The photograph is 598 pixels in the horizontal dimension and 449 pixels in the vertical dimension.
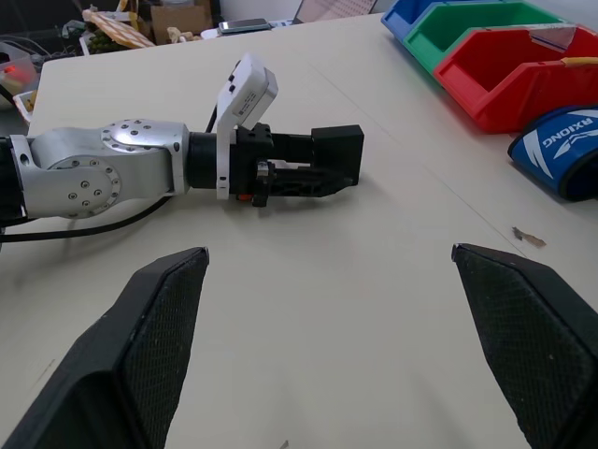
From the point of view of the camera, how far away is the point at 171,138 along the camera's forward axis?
0.29 meters

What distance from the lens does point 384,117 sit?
1.520 feet

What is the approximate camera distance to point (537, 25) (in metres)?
0.47

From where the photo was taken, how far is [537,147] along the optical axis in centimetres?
35.5

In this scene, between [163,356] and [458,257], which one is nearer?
[163,356]

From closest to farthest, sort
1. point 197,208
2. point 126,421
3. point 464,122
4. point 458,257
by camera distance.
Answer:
point 126,421 < point 458,257 < point 197,208 < point 464,122

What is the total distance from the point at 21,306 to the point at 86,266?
4.9cm

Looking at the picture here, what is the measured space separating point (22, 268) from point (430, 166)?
0.38 metres

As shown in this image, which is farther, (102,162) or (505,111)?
(505,111)

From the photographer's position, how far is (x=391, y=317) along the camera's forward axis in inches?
10.23

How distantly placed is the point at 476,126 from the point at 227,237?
1.106 feet

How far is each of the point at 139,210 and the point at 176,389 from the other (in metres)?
0.28

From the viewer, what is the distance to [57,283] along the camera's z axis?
0.898 feet

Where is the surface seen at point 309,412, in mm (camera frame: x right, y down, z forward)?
(8, 109, 214)

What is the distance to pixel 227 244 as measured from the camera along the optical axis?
0.997 ft

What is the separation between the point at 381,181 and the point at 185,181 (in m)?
0.19

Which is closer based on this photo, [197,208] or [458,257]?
[458,257]

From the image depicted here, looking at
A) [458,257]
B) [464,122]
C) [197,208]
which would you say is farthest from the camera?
[464,122]

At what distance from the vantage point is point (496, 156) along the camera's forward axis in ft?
1.33

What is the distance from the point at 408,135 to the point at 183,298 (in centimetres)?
40.5

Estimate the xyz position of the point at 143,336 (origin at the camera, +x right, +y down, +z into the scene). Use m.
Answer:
(-0.026, 0.019, 0.063)

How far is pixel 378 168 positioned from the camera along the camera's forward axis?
1.262ft

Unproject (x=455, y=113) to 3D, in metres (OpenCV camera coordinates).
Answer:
(0.205, -0.142, 0.471)
